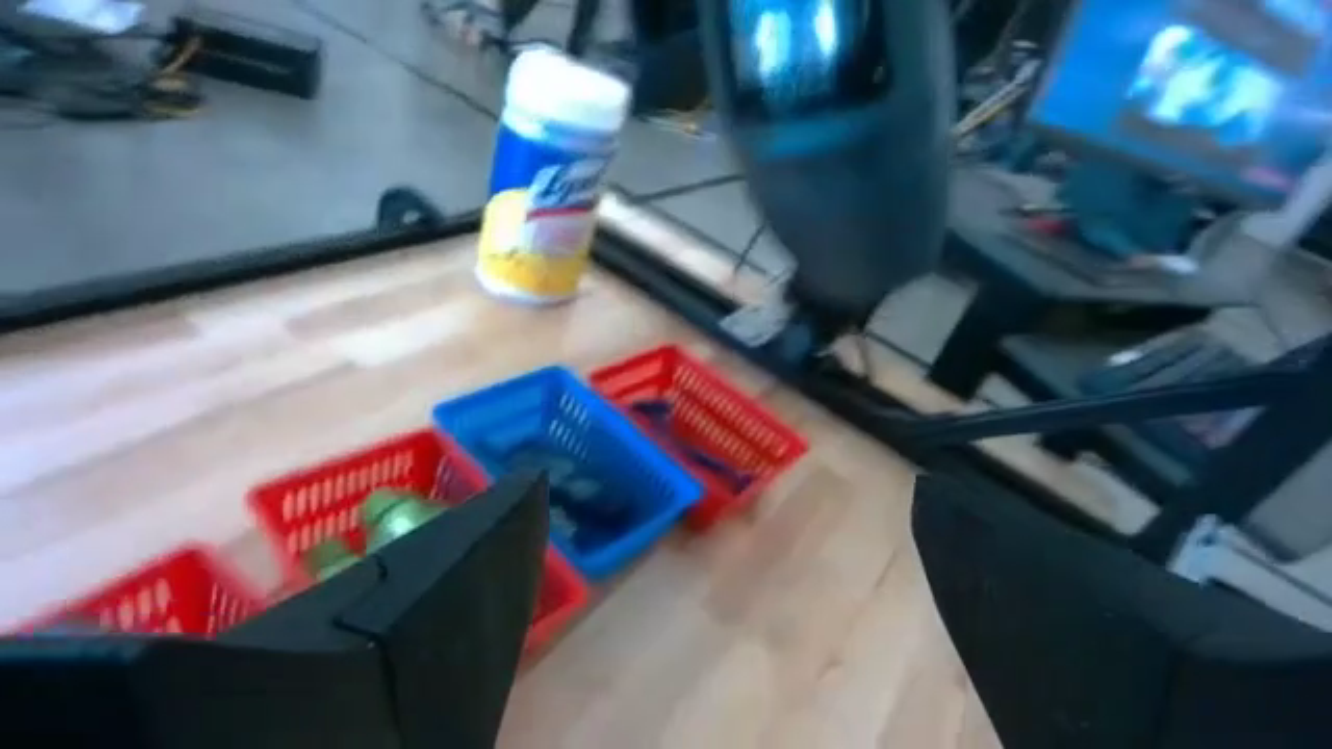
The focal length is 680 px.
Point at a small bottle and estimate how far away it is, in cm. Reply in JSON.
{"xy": [567, 100], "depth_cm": 56.5}
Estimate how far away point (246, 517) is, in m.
0.415
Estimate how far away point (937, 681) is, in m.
0.451
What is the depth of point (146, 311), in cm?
52.0
